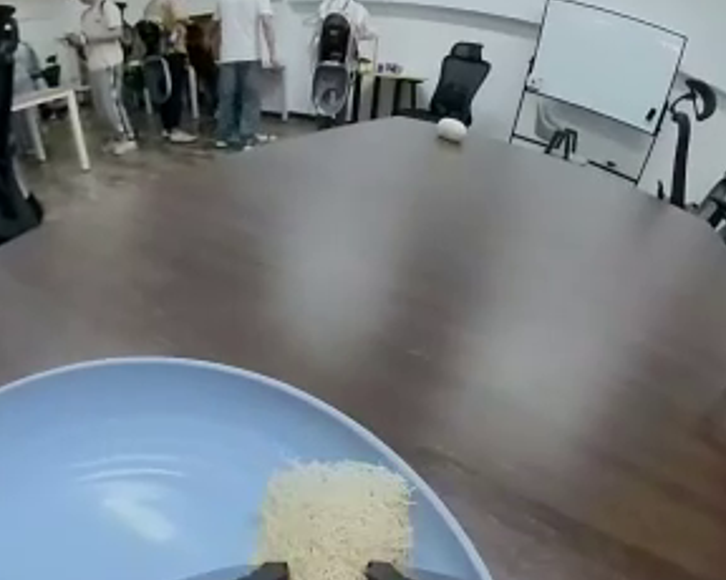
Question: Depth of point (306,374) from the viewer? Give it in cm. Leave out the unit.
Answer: 19.4

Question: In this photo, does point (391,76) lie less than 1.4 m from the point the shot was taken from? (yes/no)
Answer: no

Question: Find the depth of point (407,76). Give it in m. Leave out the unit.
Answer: 3.414

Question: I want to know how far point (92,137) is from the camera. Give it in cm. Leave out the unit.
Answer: 317.3

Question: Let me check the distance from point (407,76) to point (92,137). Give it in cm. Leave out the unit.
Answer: 297.3

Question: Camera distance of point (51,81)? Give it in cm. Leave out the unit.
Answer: 285.9

